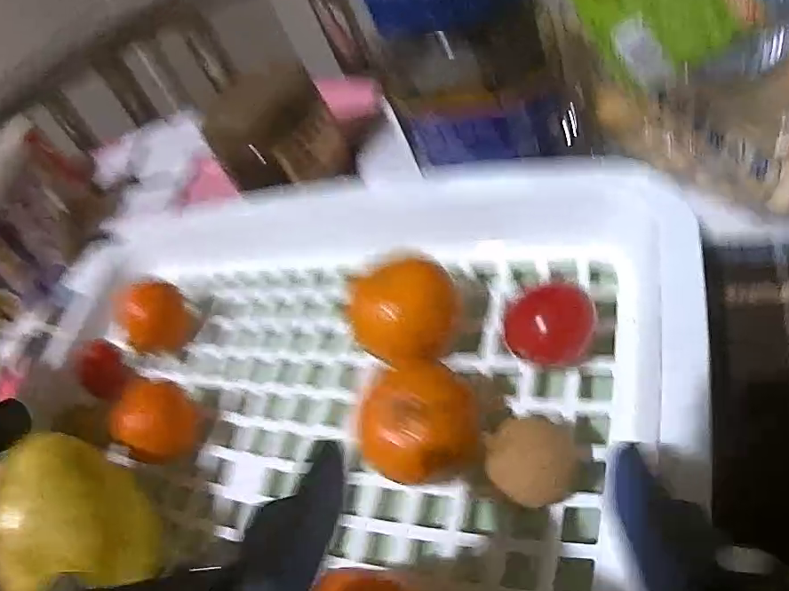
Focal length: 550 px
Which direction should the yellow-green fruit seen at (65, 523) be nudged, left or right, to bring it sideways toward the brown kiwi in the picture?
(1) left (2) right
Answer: 2
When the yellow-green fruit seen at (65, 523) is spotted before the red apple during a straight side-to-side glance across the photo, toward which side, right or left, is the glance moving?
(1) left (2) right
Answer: 2
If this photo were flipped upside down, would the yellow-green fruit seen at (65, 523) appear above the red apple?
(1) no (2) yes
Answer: 2
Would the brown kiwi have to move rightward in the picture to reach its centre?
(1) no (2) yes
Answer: 1
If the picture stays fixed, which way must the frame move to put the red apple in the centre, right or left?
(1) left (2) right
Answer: 2
